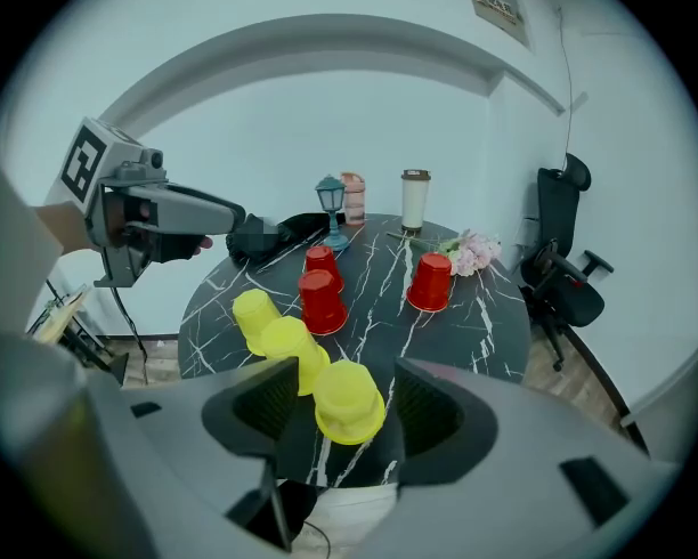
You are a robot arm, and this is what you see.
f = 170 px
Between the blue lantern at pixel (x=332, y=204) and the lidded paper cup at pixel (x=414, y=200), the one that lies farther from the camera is the lidded paper cup.
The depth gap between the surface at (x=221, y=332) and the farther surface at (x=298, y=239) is 11 inches.
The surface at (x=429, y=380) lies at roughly 3 inches from the camera.
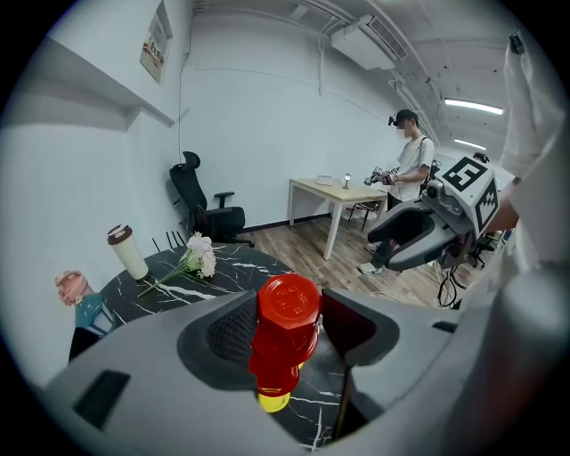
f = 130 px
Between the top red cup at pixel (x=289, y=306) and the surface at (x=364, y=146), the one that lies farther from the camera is the surface at (x=364, y=146).
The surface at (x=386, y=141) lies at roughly 94 inches from the camera.
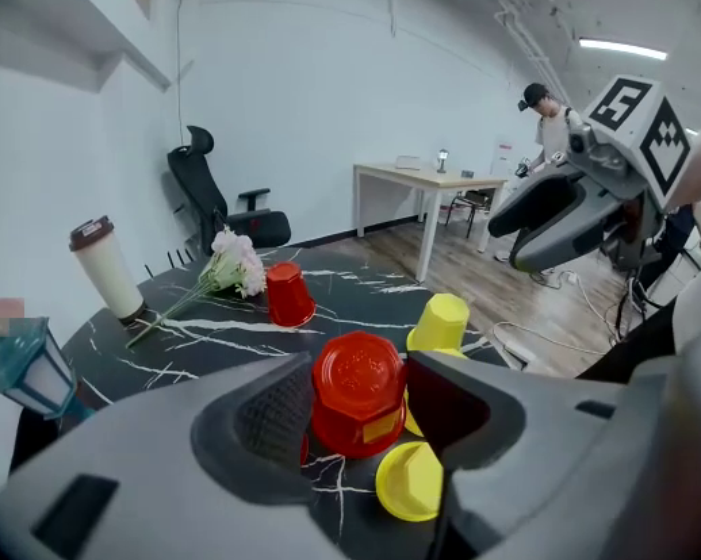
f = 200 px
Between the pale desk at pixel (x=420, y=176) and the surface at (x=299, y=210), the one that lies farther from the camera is the surface at (x=299, y=210).
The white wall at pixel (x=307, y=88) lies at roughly 45 inches from the camera.
